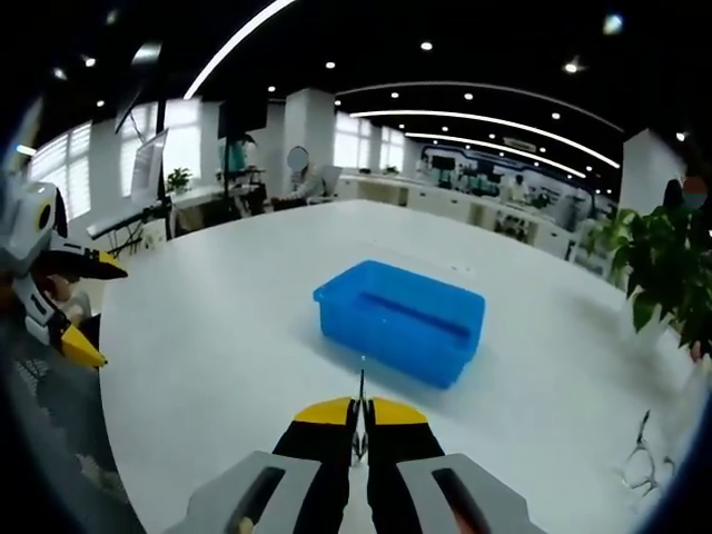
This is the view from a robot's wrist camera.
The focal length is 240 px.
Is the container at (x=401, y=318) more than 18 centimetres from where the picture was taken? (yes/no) yes
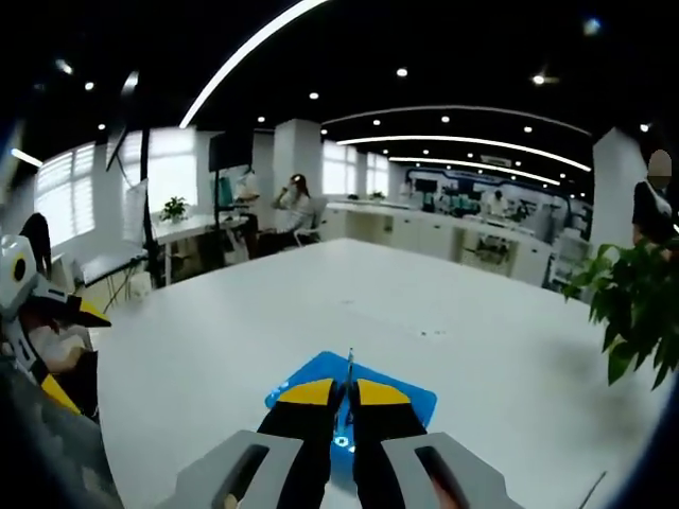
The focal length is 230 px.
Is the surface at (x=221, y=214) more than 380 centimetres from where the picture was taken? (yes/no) no
